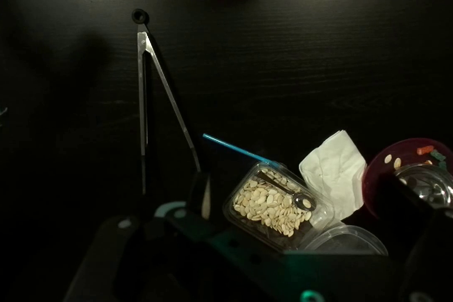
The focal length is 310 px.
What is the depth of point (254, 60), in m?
0.541
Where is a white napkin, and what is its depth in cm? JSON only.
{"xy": [332, 167], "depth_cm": 59.7}
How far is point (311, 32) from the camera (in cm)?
52.5
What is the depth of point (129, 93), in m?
0.565
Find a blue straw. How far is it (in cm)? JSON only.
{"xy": [207, 136], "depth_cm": 58.8}
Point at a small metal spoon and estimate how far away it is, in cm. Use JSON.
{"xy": [298, 196], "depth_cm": 60.3}
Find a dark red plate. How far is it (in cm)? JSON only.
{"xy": [403, 149], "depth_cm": 58.5}
